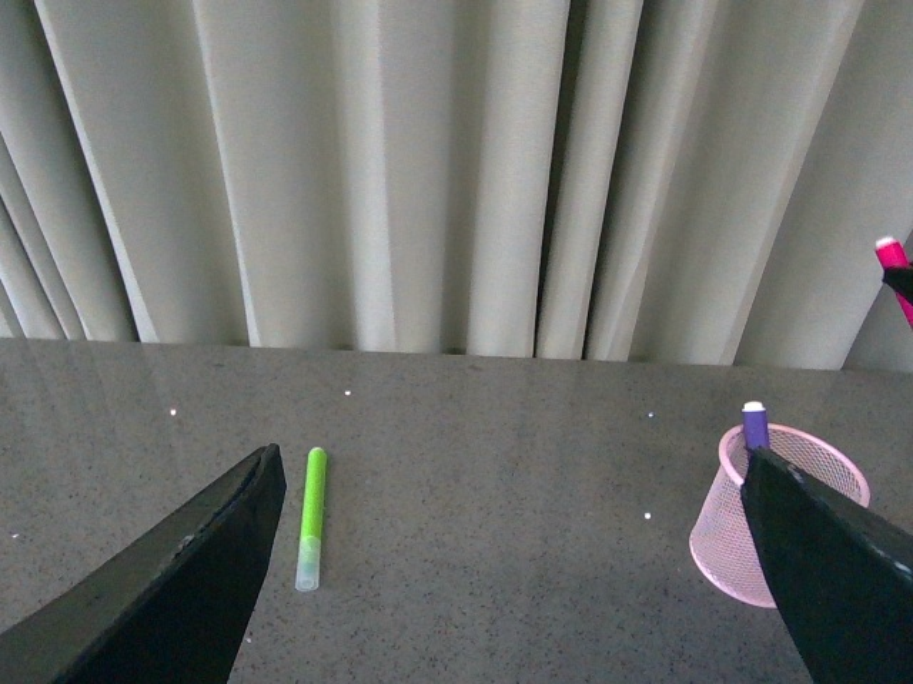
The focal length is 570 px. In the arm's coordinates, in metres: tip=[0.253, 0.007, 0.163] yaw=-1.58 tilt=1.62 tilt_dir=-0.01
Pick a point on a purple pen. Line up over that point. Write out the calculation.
Purple pen: at (752, 412)
Where the gripper would land: below the picture
Gap right in the picture: about 0.201 m
Gap up in the picture: about 0.248 m
Picture right, in the arm's axes = (cos(yaw), sin(yaw)) = (cos(-1.58), sin(-1.58)) = (-0.009, -1.000)
Picture up, in the arm's axes = (-sin(yaw), cos(yaw)) = (1.000, -0.009)
Move = gap right * picture right + gap up * picture up = 0.201 * (-0.009, -1.000) + 0.248 * (1.000, -0.009) = (0.246, -0.203) m
Goal = tip + move = (0.253, 0.007) + (0.246, -0.203) = (0.499, -0.196) m
Distance to move = sqrt(0.246^2 + (-0.203)^2) = 0.319 m
Lined up before the move (within 0.02 m)? 0.319 >= 0.02, so no
